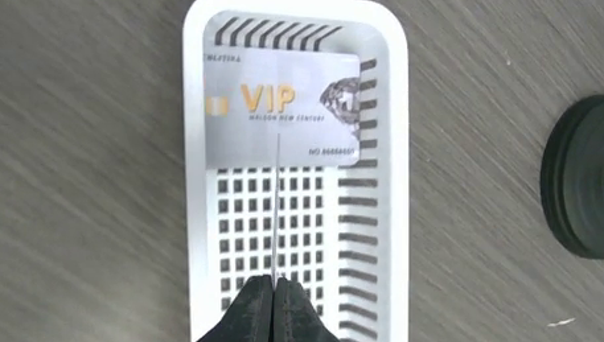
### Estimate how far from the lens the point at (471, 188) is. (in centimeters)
34.4 centimeters

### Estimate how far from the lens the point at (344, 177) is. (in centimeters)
30.2 centimeters

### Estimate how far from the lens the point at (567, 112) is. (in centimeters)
37.5 centimeters

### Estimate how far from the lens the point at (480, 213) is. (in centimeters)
34.8 centimeters

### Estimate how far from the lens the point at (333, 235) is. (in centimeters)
29.9 centimeters

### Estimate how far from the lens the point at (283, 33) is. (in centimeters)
27.5 centimeters

